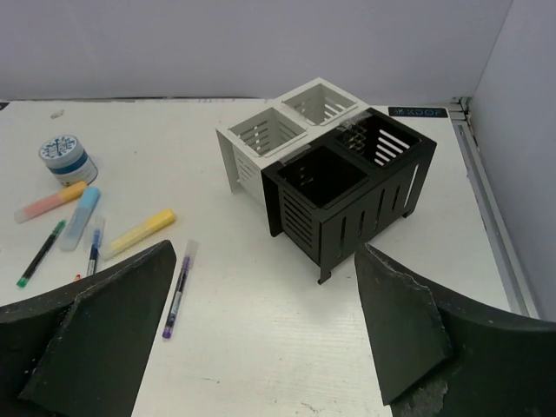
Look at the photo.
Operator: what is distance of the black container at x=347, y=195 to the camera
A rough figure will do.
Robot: Approximately 0.36 m
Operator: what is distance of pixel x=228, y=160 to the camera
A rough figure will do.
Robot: Approximately 0.51 m
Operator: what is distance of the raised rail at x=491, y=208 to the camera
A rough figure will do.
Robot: Approximately 0.51 m
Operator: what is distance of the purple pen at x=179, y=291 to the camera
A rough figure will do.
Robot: Approximately 0.45 m
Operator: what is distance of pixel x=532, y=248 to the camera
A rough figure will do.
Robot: Approximately 0.46 m
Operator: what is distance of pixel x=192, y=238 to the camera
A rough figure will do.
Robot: Approximately 0.51 m
